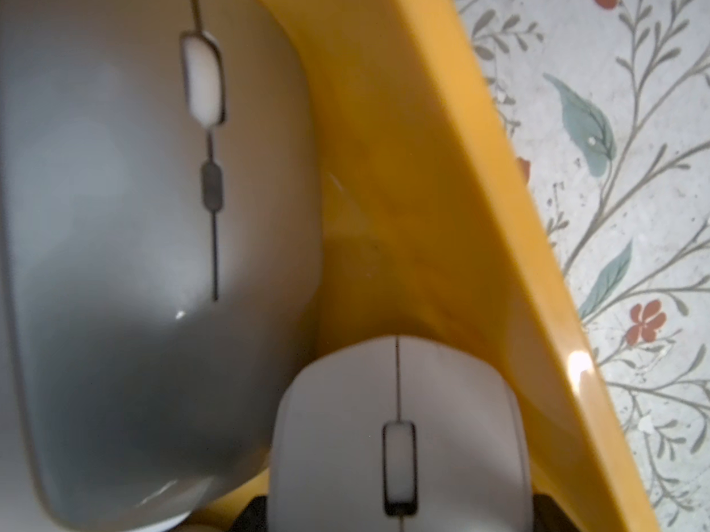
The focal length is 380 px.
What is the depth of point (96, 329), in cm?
6.5
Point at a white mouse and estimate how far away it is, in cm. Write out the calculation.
Pixel: (402, 493)
Endpoints: (270, 487), (530, 487)
Span in the image = 530 − 270 = 260 px
Real span ≈ 5.2 cm
Depth = focal length × real span ÷ span in the image = 380 × 5.2 ÷ 260 = 7.6 cm
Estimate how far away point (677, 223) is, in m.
0.12
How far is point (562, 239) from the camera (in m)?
0.12
